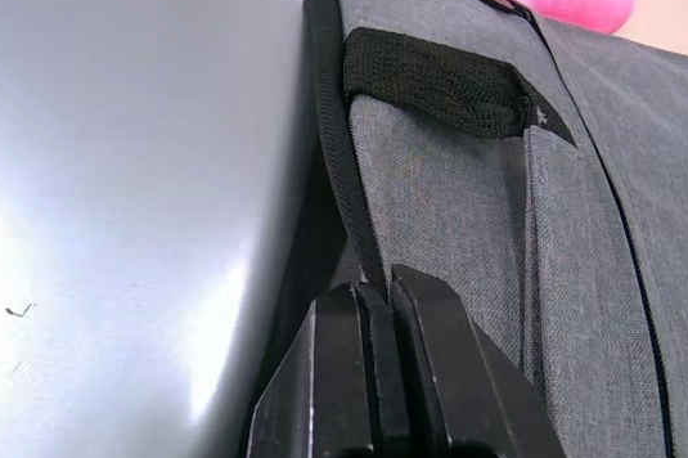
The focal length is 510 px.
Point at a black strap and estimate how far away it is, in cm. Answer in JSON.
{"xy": [437, 80], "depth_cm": 12.9}
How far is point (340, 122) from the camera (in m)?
0.119
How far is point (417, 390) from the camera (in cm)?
6.4
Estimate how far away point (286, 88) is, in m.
0.146
